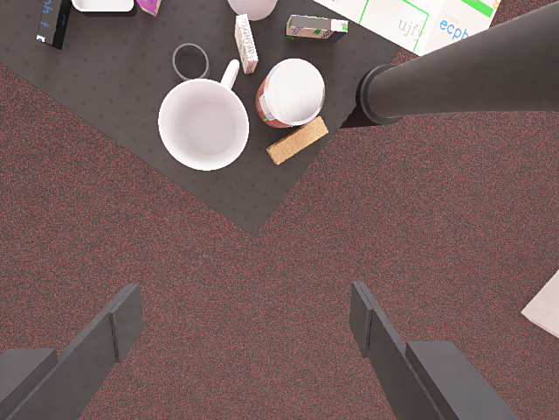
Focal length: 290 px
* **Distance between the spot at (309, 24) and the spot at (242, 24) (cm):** 9.4 centimeters
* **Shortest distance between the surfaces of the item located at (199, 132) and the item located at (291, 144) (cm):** 4.5 centimeters
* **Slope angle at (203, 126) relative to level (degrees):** 0°
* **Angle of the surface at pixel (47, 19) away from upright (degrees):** 90°
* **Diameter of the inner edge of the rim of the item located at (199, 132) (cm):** 9.3 centimeters
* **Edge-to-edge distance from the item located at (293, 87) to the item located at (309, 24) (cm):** 5.2 centimeters
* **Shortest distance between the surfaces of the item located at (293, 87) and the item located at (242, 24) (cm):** 2.0 centimeters
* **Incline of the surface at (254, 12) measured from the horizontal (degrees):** 90°
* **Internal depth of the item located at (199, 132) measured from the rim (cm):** 11.6 centimeters
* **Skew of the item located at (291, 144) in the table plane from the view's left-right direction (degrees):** 31°
